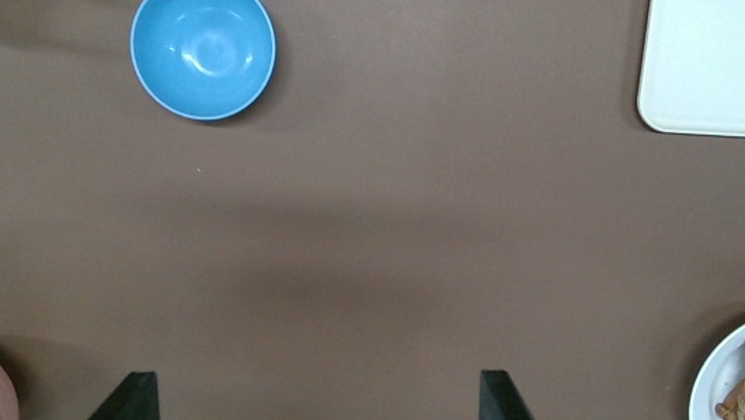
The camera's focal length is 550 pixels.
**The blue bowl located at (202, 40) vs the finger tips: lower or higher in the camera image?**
higher

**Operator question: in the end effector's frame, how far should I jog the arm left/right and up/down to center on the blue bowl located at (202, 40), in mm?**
left: 141 mm and up: 163 mm

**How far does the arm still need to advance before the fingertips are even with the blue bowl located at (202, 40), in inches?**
15.3 in

